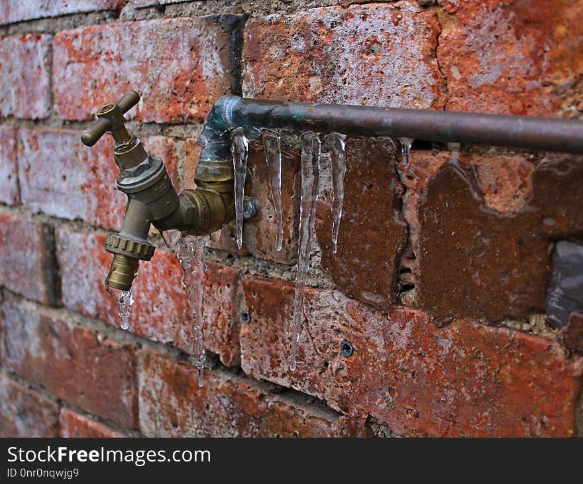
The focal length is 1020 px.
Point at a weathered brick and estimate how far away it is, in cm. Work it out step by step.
Pixel: (220, 406)
Opposite edges: (141, 392), (336, 425)
Size in pixels = sqrt((336 - 141)^2 + (425 - 392)^2) = 198 px
Physical size ≈ 15.0 cm
Depth = focal length * physical size / size in pixels = 1020 * 15.0 / 198 = 77.3 cm
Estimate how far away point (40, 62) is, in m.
0.88
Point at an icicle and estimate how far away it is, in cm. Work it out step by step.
Pixel: (305, 228)
Opposite edges: (293, 369), (311, 132)
Size in pixels = sqrt((311 - 293)^2 + (369 - 132)^2) = 238 px
Physical size ≈ 15.4 cm
Depth = focal length * physical size / size in pixels = 1020 * 15.4 / 238 = 66.0 cm
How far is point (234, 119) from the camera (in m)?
0.66
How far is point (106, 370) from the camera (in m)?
0.88
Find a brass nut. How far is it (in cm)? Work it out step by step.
Pixel: (129, 247)
Opposite edges: (105, 241), (153, 253)
Size in pixels = sqrt((153 - 105)^2 + (253 - 241)^2) = 49 px
Physical size ≈ 3.0 cm
Depth = focal length * physical size / size in pixels = 1020 * 3.0 / 49 = 62.4 cm
